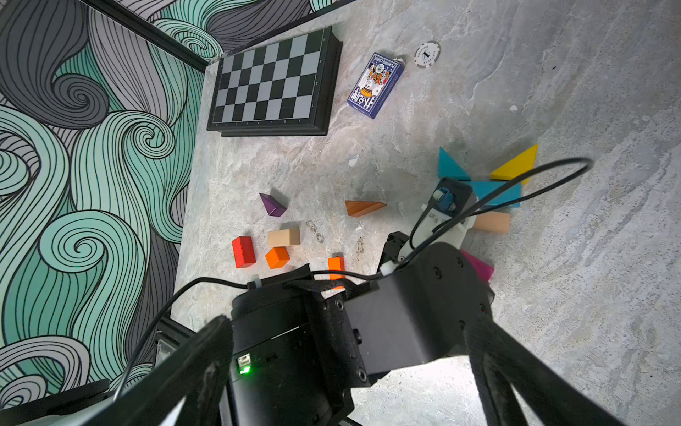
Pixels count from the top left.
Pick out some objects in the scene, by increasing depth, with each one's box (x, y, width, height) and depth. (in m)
1. yellow triangular block: [491, 144, 47, 40]; 0.291 m
2. wooden block: [472, 211, 39, 23]; 0.305 m
3. blue triangular block: [468, 181, 53, 26]; 0.314 m
4. blue triangular block: [438, 147, 33, 34]; 0.325 m
5. white poker chip: [414, 40, 27, 28]; 0.386 m
6. brown triangular block: [345, 201, 42, 16]; 0.390 m
7. blue playing card box: [347, 53, 57, 66]; 0.405 m
8. wooden block: [268, 228, 32, 19]; 0.450 m
9. orange block: [265, 247, 25, 22]; 0.451 m
10. purple pyramid block: [260, 193, 27, 24]; 0.475 m
11. black and white chessboard: [207, 27, 135, 109]; 0.482 m
12. wooden block: [232, 236, 24, 32]; 0.498 m

